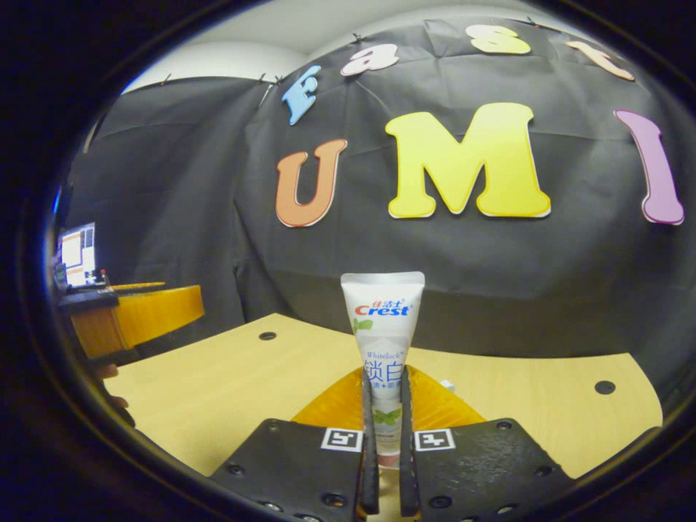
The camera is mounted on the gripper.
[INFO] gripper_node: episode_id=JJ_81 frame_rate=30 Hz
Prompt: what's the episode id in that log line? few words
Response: Episode id is JJ_81

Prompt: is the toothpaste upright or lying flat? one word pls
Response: Upright

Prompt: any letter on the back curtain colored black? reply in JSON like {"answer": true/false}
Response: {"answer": false}

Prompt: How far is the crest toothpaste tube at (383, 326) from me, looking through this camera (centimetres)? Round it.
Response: 11

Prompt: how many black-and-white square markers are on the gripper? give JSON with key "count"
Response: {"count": 2}

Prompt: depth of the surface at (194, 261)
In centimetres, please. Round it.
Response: 75

